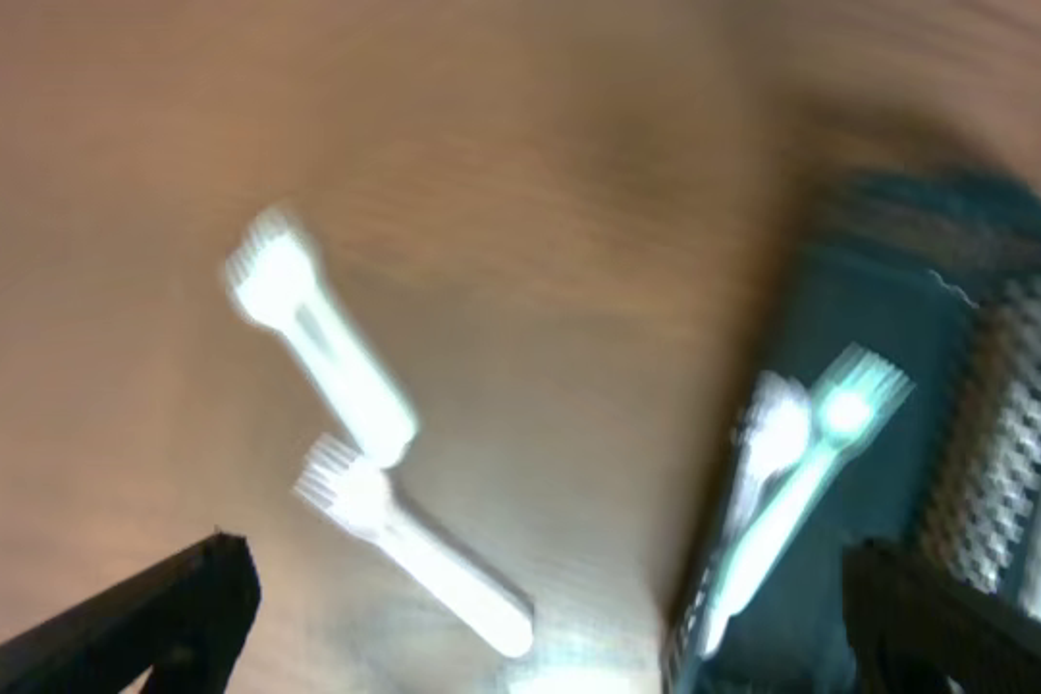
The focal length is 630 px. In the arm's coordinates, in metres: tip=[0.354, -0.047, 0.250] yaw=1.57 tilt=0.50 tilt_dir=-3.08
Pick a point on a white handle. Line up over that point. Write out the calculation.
White handle: pixel (471, 594)
Spot straight below the gripper: (550, 429)
Gap right in the picture ≈ -0.044 m
Gap up in the picture ≈ -0.095 m
Picture right, in the arm's axes = (cos(yaw), sin(yaw)) = (cos(1.57), sin(1.57)) = (0.001, 1.000)
Picture up, in the arm's axes = (-sin(yaw), cos(yaw)) = (-1.000, 0.001)
Move = gap right · picture right + gap up · picture up = -0.044 · (0.001, 1.000) + (-0.095) · (-1.000, 0.001) = (0.095, -0.044) m
Target = tip + move = (0.354, -0.047) + (0.095, -0.044) = (0.449, -0.091) m
Length of the move = √(0.095² + (-0.044)²) = 0.105 m
Lined up already (within 0.02 m)? 0.105 ≥ 0.02, so no
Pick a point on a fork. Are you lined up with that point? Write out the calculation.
Fork: pixel (344, 488)
Spot straight below the gripper: (550, 429)
Gap right in the picture ≈ -0.119 m
Gap up in the picture ≈ -0.037 m
Picture right, in the arm's axes = (cos(yaw), sin(yaw)) = (cos(1.57), sin(1.57)) = (0.001, 1.000)
Picture up, in the arm's axes = (-sin(yaw), cos(yaw)) = (-1.000, 0.001)
Move = gap right · picture right + gap up · picture up = -0.119 · (0.001, 1.000) + (-0.037) · (-1.000, 0.001) = (0.037, -0.119) m
Target = tip + move = (0.354, -0.047) + (0.037, -0.119) = (0.391, -0.166) m
Length of the move = √(0.037² + (-0.119)²) = 0.125 m
Lined up (within 0.02 m)? 0.125 ≥ 0.02, so no
